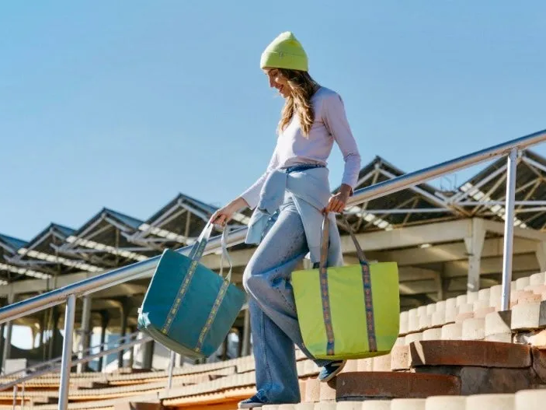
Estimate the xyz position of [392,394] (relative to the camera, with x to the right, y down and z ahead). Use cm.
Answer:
(43, 68, 367)

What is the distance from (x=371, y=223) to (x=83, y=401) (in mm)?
11415

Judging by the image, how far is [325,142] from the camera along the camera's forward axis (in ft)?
13.0

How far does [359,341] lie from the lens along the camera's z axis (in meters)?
3.58

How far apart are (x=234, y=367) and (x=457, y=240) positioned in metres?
14.4

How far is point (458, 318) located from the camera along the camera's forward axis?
195 inches

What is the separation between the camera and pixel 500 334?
4054 mm

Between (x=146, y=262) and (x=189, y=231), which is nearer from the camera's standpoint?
(x=146, y=262)

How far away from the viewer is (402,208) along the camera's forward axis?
956 inches

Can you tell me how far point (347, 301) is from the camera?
3.62 m

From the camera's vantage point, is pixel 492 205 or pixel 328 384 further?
pixel 492 205

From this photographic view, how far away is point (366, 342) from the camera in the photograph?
3.58 metres

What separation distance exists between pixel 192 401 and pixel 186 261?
10.6 ft

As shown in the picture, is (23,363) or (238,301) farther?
(23,363)

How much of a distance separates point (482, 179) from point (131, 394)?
10.8m

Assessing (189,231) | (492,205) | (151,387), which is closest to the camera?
(151,387)

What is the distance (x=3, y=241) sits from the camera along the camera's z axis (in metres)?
34.3

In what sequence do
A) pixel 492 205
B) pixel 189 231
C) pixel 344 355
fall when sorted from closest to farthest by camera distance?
pixel 344 355 → pixel 492 205 → pixel 189 231

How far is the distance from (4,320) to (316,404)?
1.34m

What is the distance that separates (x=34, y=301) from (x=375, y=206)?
20.9 metres

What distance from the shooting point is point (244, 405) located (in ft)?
12.7

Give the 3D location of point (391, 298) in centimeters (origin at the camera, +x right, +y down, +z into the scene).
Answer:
(42, 33, 365)

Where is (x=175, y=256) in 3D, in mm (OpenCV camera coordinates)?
(-370, 195, 3894)
